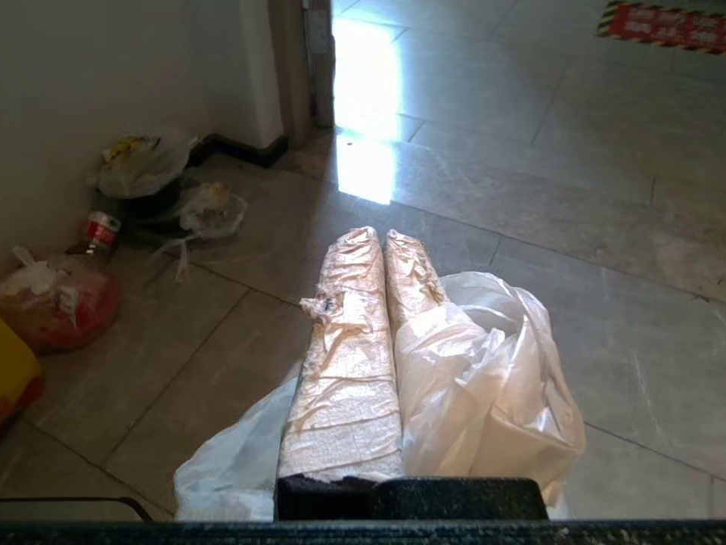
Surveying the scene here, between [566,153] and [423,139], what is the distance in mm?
382

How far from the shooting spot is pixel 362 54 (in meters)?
1.77

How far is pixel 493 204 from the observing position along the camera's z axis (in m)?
1.18

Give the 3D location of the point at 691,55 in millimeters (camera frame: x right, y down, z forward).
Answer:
(1144, -758, 1765)

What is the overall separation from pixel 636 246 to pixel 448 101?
0.72 meters

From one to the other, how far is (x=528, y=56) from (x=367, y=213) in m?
1.04

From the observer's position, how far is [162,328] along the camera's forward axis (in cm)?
92.1

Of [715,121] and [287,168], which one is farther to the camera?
[715,121]

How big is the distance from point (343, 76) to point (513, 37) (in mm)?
715

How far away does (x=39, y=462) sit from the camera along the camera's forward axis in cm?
74.0

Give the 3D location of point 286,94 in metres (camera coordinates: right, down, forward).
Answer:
(-0.198, -0.447, 1.224)

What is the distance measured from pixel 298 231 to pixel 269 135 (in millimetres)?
309

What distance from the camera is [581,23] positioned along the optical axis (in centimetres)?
197.0

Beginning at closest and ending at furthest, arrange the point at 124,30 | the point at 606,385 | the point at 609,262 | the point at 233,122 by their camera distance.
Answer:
the point at 606,385 < the point at 124,30 < the point at 609,262 < the point at 233,122

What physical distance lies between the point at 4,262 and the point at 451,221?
918 mm

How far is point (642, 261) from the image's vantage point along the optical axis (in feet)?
3.47

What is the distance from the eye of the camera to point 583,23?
1969 mm

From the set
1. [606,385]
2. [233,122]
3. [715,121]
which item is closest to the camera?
[606,385]

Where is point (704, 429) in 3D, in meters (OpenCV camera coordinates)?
(0.542, 0.250, 0.803)

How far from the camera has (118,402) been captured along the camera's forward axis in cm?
81.4

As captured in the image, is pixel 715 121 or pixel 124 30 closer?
pixel 124 30

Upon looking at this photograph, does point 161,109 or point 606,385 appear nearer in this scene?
point 606,385

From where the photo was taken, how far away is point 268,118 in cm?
121.8
